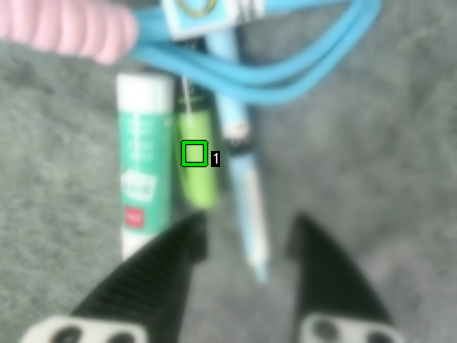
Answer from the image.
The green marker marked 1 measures 1.6 centimeters across.
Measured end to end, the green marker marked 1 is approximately 5.3 centimeters.
